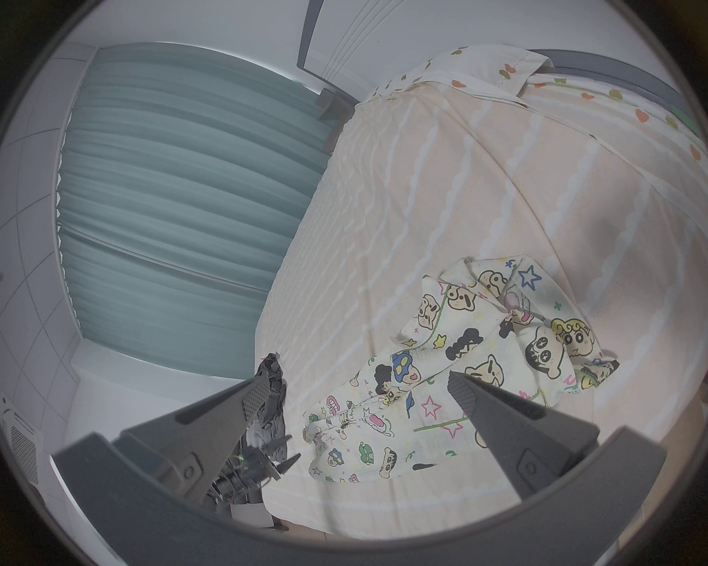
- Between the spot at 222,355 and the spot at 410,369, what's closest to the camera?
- The spot at 410,369.
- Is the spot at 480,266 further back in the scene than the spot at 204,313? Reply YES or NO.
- NO.
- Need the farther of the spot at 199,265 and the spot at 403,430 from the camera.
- The spot at 199,265.
